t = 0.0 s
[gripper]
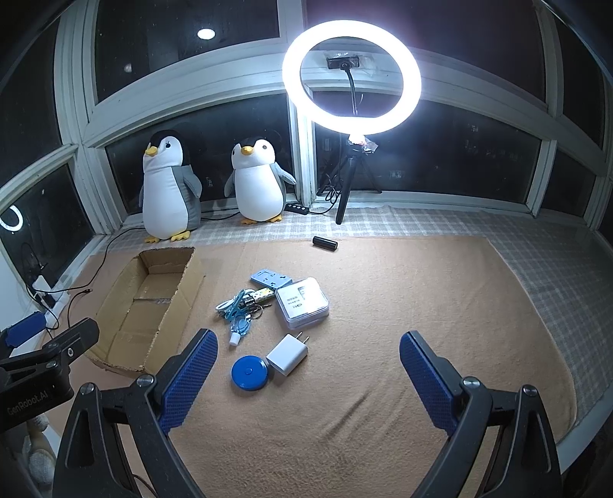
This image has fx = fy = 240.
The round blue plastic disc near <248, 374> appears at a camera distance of 28.1 cm.
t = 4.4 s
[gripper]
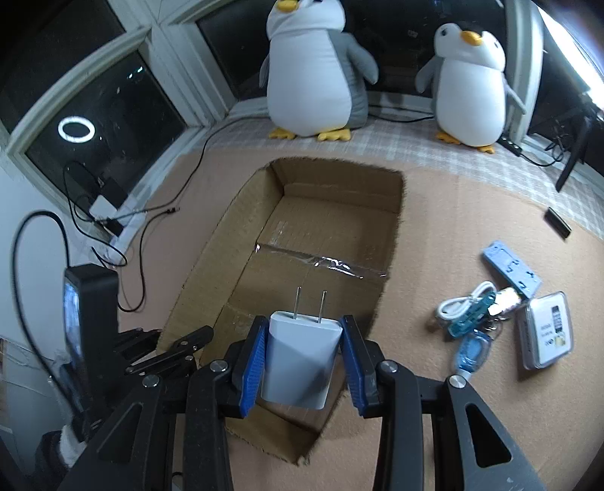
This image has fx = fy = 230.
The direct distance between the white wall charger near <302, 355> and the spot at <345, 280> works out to 13.1 cm.
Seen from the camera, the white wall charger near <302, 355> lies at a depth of 10.8 cm.
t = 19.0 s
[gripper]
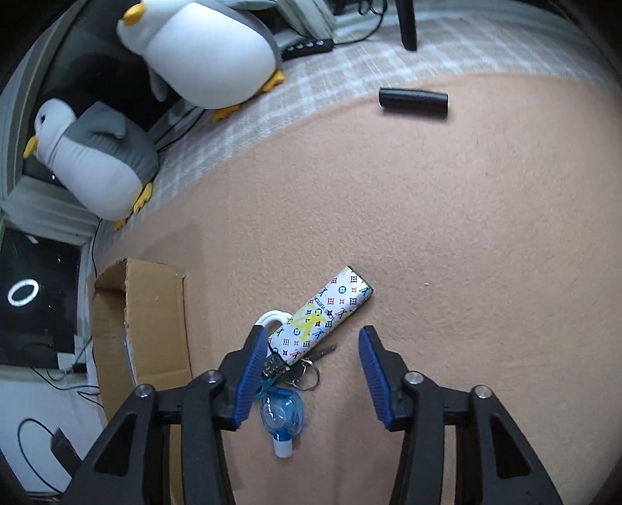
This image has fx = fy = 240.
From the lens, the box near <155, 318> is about 17.2 cm away.
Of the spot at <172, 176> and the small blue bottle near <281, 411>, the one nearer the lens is the small blue bottle near <281, 411>.
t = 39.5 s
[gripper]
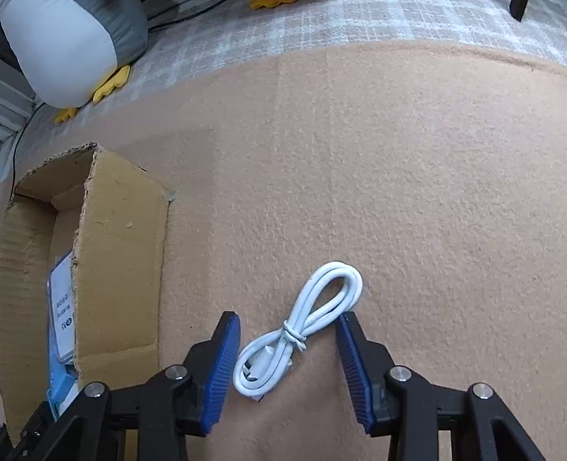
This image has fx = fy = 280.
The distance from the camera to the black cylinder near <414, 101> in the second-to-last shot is 12.9 cm.
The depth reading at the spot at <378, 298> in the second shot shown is 21.0 cm.
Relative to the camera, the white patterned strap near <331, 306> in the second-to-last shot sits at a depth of 13.1 cm.
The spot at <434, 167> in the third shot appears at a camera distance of 12.9 cm.
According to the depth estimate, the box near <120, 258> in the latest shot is 12.4 cm from the camera.
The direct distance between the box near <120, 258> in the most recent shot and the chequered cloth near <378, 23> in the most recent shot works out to 23.2 cm.
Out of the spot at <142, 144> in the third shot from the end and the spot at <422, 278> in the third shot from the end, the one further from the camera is the spot at <142, 144> in the third shot from the end.
